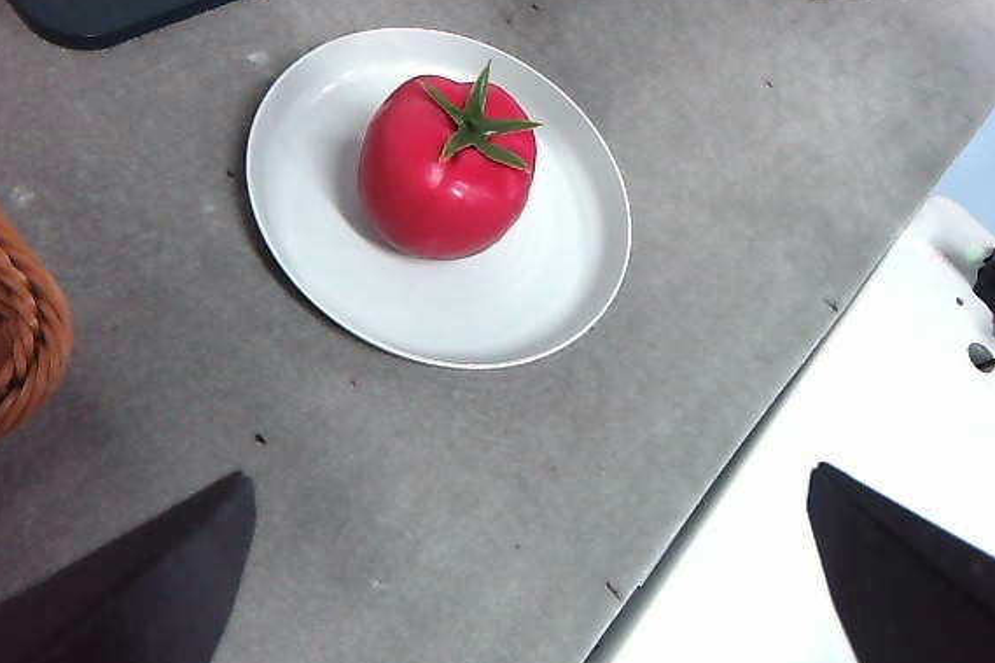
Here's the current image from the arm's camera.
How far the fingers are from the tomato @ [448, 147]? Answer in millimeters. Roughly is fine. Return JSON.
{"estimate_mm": 224}

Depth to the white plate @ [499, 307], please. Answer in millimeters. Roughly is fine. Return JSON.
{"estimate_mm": 374}

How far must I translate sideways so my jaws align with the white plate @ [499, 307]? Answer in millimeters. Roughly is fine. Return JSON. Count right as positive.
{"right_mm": -18}

